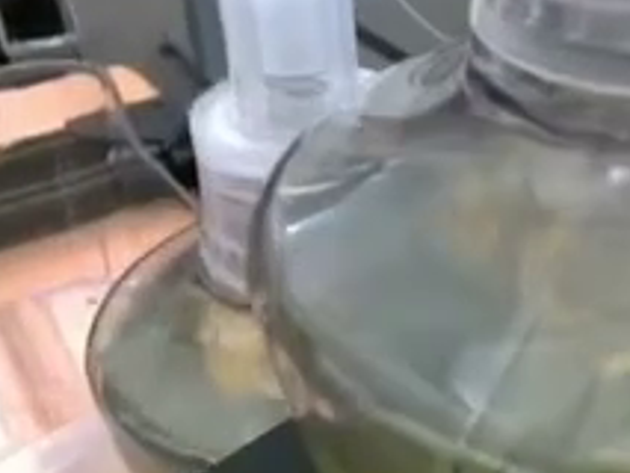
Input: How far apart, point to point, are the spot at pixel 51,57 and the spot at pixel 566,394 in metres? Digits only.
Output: 2.231
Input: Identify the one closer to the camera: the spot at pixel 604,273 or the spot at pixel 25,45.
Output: spot at pixel 604,273
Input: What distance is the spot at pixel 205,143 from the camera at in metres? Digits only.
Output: 0.119
